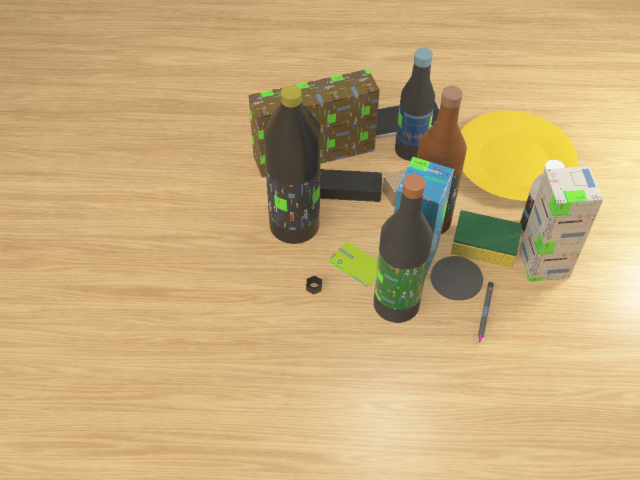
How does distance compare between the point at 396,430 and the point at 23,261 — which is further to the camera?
the point at 23,261

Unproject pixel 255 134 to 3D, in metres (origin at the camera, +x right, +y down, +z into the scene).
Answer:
(-0.113, -0.185, 1.484)

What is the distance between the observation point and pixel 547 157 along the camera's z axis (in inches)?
61.88

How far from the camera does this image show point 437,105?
1.646 meters

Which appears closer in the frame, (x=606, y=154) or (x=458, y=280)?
(x=458, y=280)

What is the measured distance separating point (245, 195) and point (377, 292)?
1.095ft

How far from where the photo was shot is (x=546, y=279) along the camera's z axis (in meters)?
1.408

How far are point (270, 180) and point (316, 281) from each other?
0.186m

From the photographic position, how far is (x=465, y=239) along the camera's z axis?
1409mm

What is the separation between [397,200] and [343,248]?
7.67 inches

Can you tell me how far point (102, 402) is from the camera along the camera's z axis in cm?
127.1

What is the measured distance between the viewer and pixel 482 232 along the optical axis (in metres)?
1.419

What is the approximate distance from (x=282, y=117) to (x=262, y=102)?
20.2 centimetres

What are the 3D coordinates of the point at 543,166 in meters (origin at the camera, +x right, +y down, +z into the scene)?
(0.412, -0.135, 1.558)

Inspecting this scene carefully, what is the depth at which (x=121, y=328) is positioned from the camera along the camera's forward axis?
134.9 centimetres

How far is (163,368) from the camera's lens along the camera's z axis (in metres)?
1.306

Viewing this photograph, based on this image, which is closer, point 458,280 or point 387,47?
point 458,280

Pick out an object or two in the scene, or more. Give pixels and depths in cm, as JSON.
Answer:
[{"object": "card", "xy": [355, 263], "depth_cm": 142.7}, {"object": "coaster", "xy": [456, 278], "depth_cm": 140.7}]
